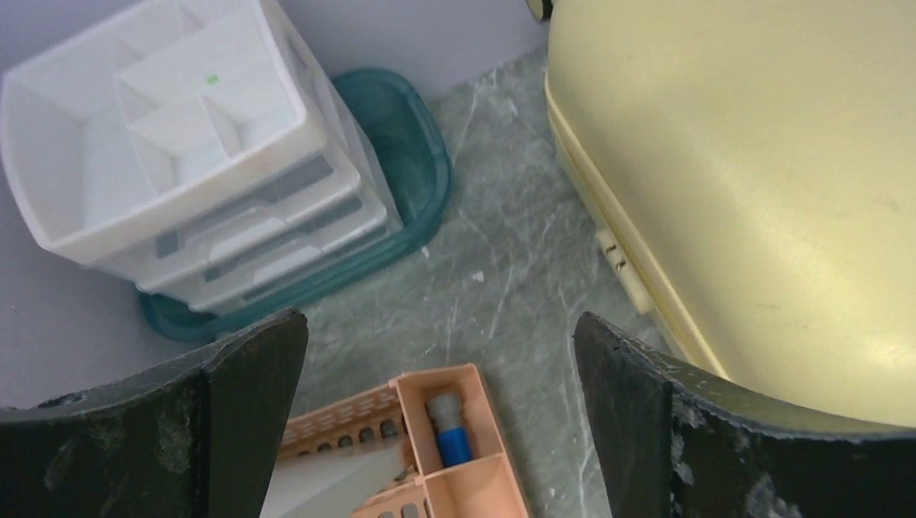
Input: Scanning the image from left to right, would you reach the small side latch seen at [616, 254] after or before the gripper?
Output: after
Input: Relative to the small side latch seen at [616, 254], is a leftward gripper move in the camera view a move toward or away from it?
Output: away from
